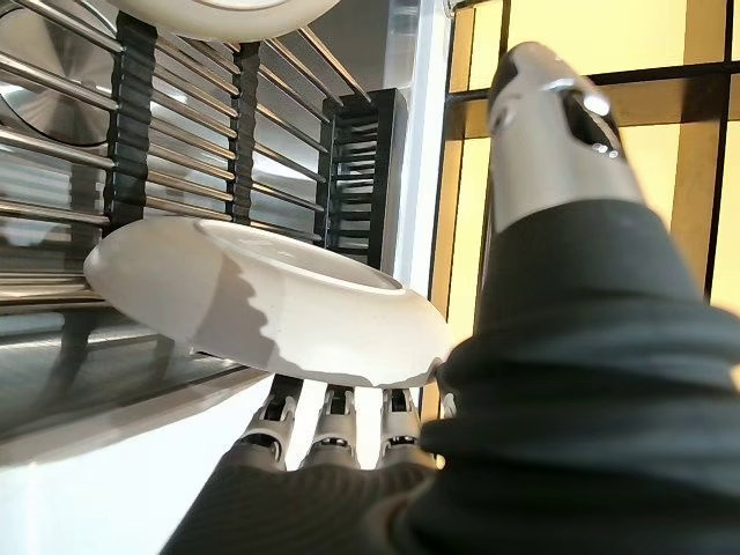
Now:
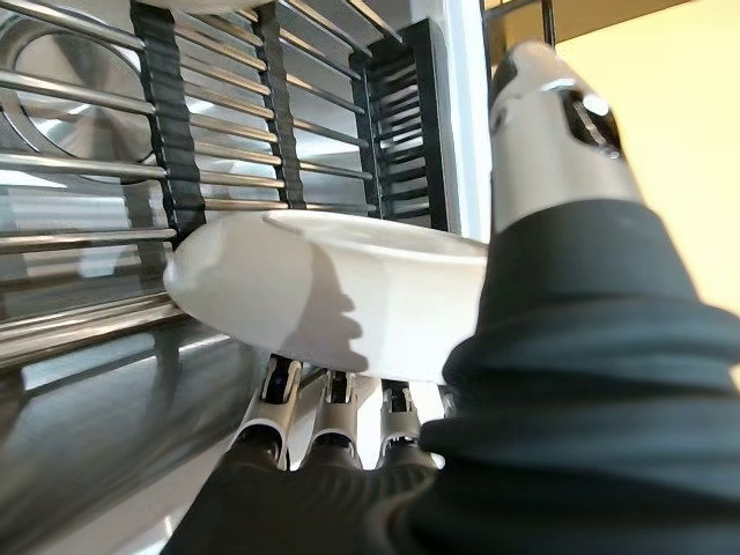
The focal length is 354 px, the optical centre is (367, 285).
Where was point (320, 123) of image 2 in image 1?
[284, 153]
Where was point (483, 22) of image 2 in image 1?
[446, 103]
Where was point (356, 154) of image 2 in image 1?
[313, 187]
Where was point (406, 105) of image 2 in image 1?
[366, 155]
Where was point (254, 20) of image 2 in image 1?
[237, 51]
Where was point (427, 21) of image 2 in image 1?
[393, 90]
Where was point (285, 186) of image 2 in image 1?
[232, 201]
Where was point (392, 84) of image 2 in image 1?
[357, 134]
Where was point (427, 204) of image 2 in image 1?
[366, 245]
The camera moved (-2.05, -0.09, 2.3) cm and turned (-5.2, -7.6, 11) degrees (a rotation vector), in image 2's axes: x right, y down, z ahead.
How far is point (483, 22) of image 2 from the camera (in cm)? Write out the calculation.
Same point in image 1: (446, 103)
Lens distortion: small
Corrected for the turn = (446, 103) rotated by (5.2, 7.6, -11) degrees = (459, 35)
Shift in x = 459 − 483 = -24 px
Pixels from centre = 459 − 367 = 92 px
Depth = (focal length × move right − pixels from centre × move ahead) ÷ shift = (354 × (-2.05) − 92 × 2.3) ÷ (-24) = (-725.7 − 211.6) ÷ (-24) = -937.3 ÷ (-24) = 39.1 cm
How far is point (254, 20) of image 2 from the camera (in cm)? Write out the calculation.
Same point in image 1: (237, 51)
Lens distortion: small
Corrected for the turn = (237, 51) rotated by (5.2, 7.6, -11) degrees = (236, 41)
Shift in y = 41 − 20 = 21 px
Pixels from centre = 41 − 285 = -244 px
Depth = (focal length × move down − pixels from centre × move ahead) ÷ shift = (354 × (-0.09) − (-244) × 2.3) ÷ 21 = (-31.86 − (-561.2)) ÷ 21 = 529.34 ÷ 21 = 25.2 cm
